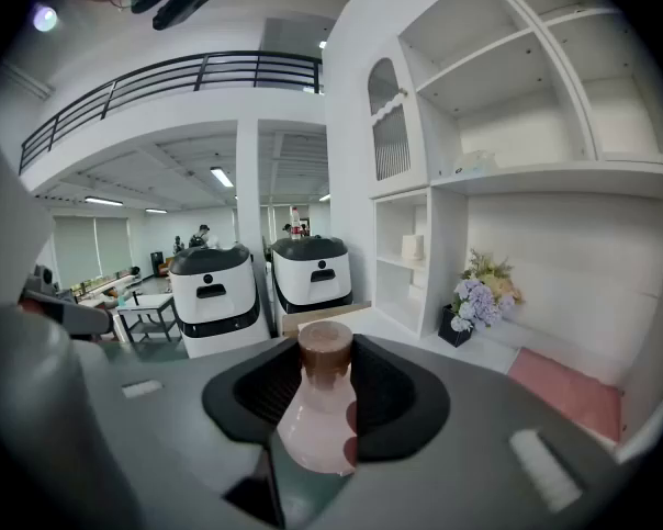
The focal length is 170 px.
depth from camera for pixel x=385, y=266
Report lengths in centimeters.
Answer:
74.6 centimeters
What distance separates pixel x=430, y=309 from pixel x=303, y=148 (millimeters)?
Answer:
2995 millimeters
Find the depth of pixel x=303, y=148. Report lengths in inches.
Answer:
96.2 inches
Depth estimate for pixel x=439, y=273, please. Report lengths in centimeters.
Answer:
49.7 centimeters
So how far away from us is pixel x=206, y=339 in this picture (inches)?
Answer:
33.0 inches
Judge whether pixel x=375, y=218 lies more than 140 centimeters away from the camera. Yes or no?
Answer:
No
